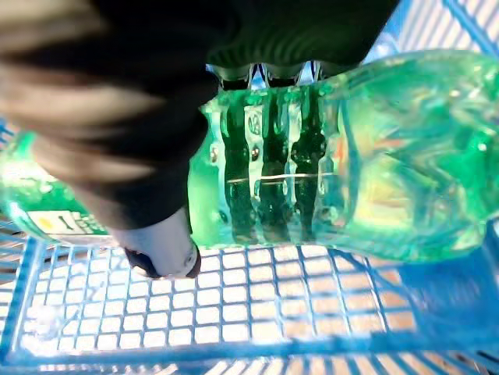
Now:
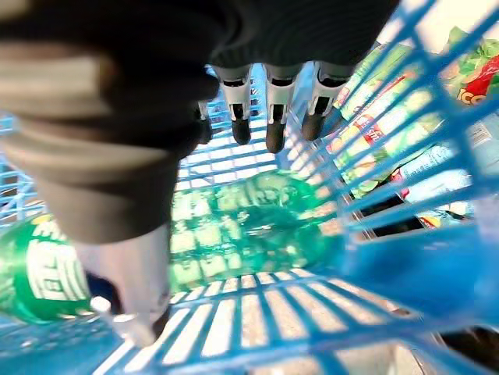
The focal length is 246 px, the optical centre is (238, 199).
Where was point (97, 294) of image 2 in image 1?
moved
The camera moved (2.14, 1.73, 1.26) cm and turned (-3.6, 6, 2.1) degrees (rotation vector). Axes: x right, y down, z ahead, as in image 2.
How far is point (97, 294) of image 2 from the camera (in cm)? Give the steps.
Match in image 1: it moved, so can't triangulate
Depth by eye ≈ 7.4 cm
